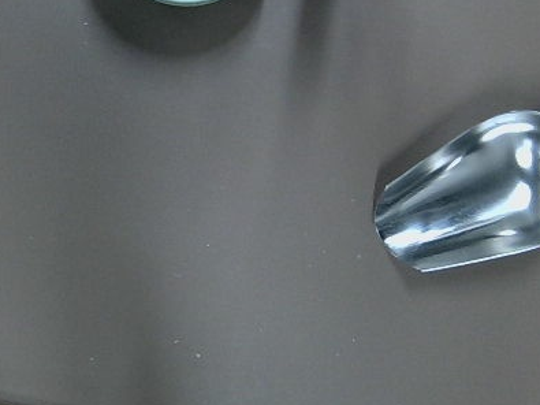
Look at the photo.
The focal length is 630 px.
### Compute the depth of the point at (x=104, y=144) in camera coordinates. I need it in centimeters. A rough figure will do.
46

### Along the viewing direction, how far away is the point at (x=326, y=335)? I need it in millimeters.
478

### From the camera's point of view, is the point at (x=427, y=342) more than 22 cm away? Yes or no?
Yes.

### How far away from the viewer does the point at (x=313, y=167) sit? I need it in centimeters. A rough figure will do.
48

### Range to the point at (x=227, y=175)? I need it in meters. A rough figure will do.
0.47

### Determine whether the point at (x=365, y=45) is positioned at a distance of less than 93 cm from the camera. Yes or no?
Yes.

